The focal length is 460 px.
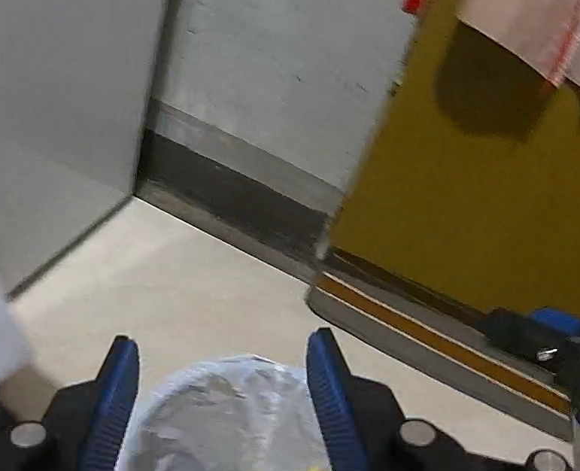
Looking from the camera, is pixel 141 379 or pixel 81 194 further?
pixel 81 194

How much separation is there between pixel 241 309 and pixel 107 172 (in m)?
0.37

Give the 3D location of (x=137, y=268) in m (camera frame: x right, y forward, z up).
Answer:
(-0.289, 0.848, -0.064)

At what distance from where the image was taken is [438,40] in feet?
2.21

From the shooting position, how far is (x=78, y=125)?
0.66 metres

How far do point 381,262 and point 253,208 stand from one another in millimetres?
300

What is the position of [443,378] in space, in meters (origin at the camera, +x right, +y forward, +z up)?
(0.326, 0.899, -0.291)

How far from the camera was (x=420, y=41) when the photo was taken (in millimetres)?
685

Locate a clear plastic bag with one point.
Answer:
[223, 398]

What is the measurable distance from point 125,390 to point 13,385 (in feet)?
2.06

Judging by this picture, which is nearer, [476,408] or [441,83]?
[441,83]

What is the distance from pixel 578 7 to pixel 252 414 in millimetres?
689

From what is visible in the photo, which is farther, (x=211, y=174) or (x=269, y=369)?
(x=211, y=174)

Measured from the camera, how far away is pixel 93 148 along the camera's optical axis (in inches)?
29.41

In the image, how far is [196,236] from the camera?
0.98 metres

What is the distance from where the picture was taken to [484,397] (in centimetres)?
89.3

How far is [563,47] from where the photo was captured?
550 mm

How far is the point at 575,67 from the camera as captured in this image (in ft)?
2.01
